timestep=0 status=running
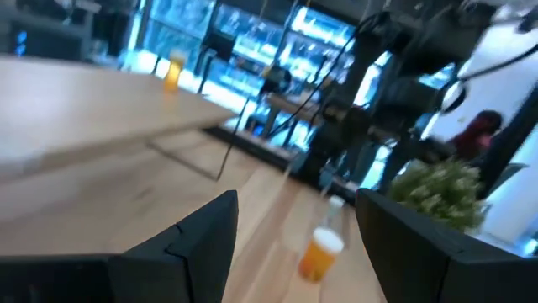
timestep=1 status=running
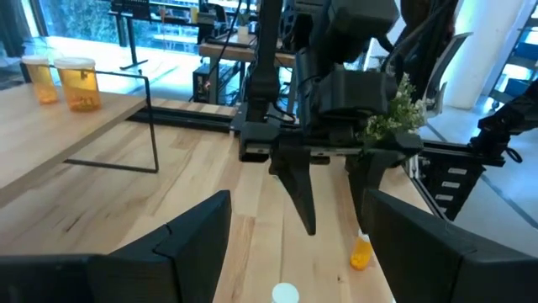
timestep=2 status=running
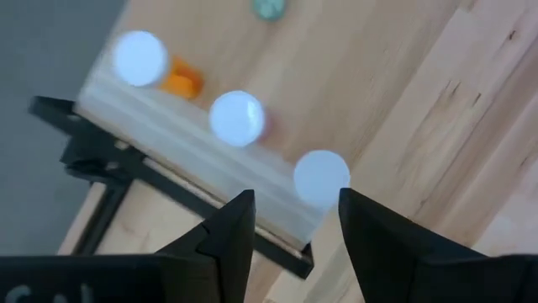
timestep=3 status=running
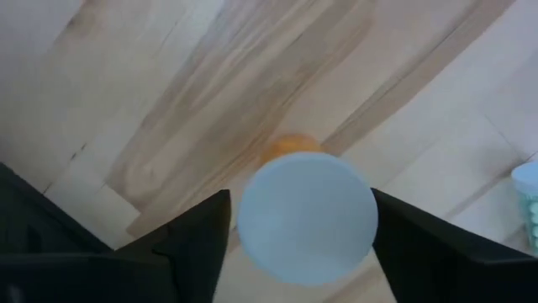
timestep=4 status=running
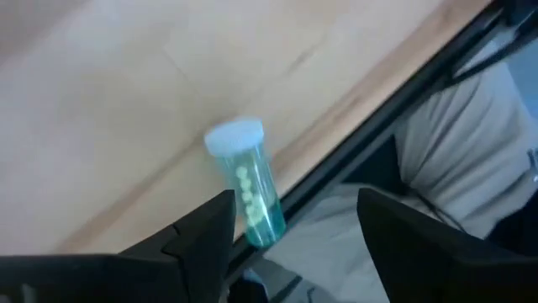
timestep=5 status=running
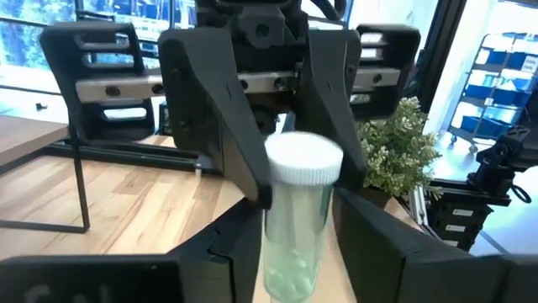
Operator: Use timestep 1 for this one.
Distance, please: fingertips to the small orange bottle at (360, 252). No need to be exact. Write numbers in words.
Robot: Twelve inches.
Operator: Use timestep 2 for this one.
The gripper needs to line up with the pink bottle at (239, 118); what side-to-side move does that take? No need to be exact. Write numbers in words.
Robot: One inch left.
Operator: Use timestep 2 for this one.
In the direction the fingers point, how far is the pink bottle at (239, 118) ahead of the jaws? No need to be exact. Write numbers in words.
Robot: One inch.
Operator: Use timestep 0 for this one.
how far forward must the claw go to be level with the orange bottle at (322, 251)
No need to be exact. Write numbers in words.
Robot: Eight inches.
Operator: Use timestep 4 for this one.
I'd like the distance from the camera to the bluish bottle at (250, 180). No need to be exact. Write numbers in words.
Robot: Five inches.
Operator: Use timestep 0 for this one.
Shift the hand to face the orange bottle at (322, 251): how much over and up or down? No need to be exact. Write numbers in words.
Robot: Two inches right / eight inches down.
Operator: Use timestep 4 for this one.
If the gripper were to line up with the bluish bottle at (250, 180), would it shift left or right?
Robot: Left.
